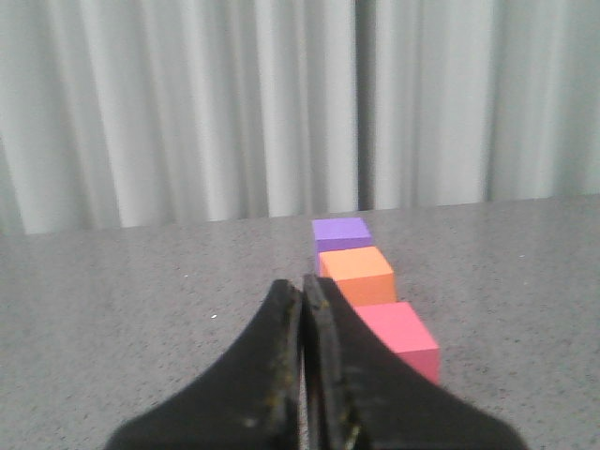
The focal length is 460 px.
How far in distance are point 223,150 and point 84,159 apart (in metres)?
0.215

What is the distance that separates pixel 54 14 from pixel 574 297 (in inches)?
29.12

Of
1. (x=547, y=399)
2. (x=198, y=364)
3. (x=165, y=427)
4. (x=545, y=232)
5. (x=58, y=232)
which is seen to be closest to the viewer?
(x=165, y=427)

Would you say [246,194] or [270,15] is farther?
[246,194]

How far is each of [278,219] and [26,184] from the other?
375 mm

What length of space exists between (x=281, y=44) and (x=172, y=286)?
37.4cm

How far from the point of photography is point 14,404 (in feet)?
1.213

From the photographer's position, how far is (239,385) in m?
0.070

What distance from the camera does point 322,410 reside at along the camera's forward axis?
0.083 metres

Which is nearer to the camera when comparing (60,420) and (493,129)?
(60,420)

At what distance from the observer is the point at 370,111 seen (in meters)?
0.722

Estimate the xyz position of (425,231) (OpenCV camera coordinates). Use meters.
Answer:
(0.177, 0.038, 0.657)

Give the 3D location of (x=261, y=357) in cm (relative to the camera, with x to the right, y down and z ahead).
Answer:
(-0.7, 2.6, 8.0)

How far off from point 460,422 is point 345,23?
26.16 inches

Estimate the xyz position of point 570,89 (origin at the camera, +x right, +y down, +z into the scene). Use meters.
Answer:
(0.426, -0.181, 0.733)

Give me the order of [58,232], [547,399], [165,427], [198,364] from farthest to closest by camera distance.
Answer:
1. [58,232]
2. [198,364]
3. [547,399]
4. [165,427]

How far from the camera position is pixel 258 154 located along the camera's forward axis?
73.5 centimetres

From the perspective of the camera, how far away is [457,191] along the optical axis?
76.9cm

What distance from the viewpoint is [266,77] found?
2.229ft

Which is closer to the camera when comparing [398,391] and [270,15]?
[398,391]

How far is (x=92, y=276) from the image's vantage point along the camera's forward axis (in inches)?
22.50

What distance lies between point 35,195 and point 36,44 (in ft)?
0.710

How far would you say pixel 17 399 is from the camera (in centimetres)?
37.5
